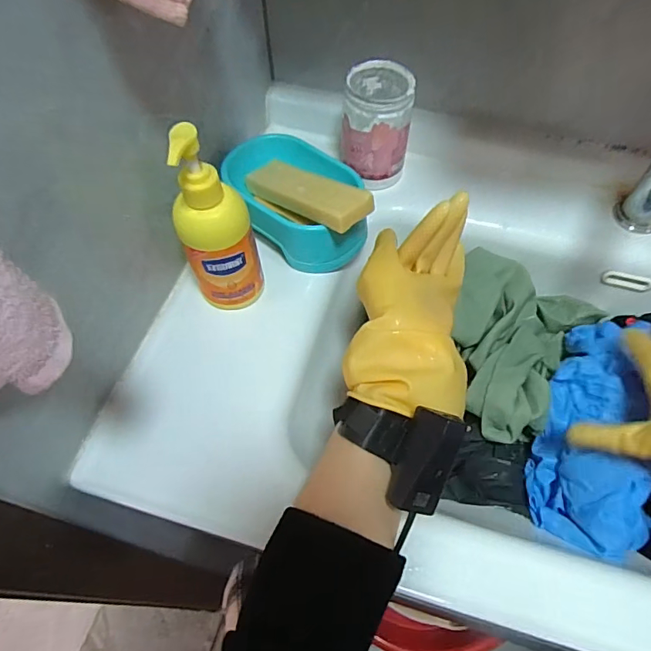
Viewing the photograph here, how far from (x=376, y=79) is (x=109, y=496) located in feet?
1.607

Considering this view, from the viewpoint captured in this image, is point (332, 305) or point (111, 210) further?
point (332, 305)

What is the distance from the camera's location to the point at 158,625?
1029mm

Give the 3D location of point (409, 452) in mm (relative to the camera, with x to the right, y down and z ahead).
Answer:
(56, 85, 311)

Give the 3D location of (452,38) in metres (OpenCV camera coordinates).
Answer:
(0.133, -0.298, 0.511)

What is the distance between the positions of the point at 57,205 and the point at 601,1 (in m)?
0.506

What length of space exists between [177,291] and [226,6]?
27.3 centimetres

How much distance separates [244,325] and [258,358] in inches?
1.56

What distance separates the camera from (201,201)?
38.1 cm

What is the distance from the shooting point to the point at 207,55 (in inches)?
18.08

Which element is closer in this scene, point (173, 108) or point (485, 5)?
point (173, 108)

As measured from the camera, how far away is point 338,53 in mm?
553

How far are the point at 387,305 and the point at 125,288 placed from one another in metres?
0.227

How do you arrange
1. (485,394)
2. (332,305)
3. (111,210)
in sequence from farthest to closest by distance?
(332,305) > (485,394) > (111,210)

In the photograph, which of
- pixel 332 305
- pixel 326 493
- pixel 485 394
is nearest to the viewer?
pixel 326 493

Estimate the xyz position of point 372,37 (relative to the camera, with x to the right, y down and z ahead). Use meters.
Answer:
(0.052, -0.307, 0.529)

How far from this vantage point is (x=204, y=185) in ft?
1.238

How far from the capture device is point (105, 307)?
40.3 cm

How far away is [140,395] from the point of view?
432 millimetres

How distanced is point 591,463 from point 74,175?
1.587ft

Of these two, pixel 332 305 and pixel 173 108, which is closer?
pixel 173 108

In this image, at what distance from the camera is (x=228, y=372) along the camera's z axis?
1.483ft

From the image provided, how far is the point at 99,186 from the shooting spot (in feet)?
1.212
